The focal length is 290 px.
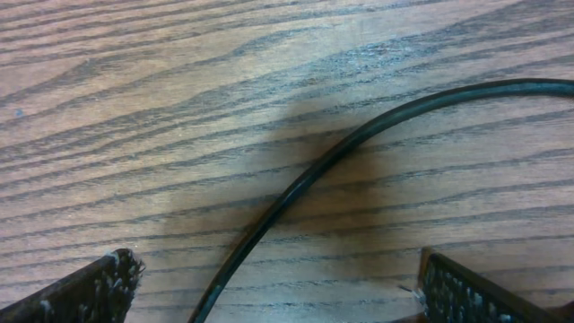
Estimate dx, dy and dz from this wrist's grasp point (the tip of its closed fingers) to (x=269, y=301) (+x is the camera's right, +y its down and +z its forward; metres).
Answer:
(-0.005, 0.019, 0.016)

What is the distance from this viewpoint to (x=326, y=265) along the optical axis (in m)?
0.11

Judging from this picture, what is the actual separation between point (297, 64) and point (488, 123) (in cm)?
6.7

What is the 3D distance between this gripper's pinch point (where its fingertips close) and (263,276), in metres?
0.02

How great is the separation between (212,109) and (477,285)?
0.10 m

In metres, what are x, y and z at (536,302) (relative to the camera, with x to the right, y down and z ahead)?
(0.084, 0.047, 0.096)

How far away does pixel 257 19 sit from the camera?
0.11m

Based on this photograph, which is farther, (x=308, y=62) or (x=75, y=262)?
(x=75, y=262)

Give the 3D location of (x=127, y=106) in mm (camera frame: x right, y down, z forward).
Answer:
(-63, -22, 116)

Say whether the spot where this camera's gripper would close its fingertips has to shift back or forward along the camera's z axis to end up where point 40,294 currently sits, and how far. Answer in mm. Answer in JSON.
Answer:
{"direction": "back", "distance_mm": 33}

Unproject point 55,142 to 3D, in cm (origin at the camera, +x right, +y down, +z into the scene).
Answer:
(-9.8, -0.8, 12.3)

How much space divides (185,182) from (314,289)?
0.210 ft

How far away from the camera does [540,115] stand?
0.304ft

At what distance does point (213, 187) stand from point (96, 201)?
5.3 centimetres

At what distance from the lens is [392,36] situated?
99mm

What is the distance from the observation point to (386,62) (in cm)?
9.9

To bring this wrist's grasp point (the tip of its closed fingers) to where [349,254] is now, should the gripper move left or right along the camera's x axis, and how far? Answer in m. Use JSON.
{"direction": "right", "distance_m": 0.024}

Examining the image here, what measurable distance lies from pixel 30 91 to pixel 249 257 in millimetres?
117

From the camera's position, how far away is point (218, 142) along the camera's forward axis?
0.11 metres

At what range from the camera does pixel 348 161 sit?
10.3cm

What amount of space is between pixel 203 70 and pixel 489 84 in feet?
0.33

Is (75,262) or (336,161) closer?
(336,161)

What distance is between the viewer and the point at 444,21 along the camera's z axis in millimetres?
96

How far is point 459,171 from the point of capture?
0.320 feet
